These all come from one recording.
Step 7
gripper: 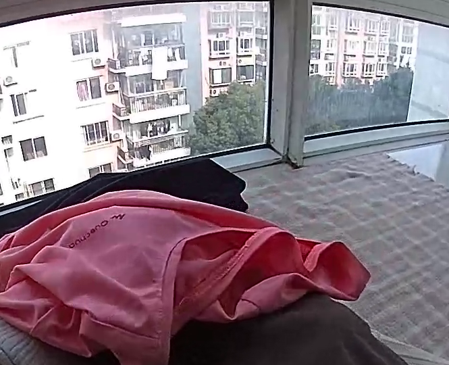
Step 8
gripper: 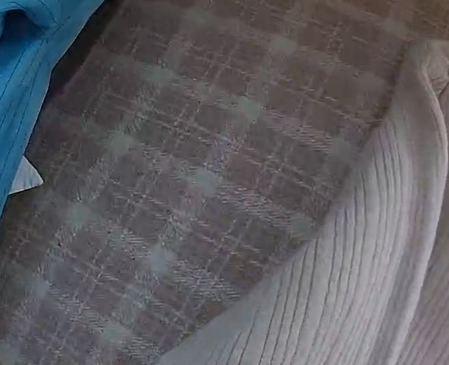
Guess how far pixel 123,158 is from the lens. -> Estimated at 180 mm.
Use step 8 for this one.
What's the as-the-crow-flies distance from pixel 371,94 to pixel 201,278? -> Looks like 109 mm.
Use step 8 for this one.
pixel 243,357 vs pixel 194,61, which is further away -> Pixel 194,61 is the farther one.
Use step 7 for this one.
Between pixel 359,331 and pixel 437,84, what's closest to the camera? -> It's pixel 359,331.
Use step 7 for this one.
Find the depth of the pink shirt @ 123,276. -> About 221 mm from the camera.
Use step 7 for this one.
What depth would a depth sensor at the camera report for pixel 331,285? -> I'd estimate 268 mm.
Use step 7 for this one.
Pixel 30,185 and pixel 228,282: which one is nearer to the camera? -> Pixel 228,282 is in front.
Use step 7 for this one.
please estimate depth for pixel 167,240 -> Maybe 252 mm.
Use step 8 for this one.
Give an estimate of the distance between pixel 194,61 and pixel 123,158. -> 56 mm or so.
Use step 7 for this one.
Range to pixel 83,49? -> About 562 mm from the camera.
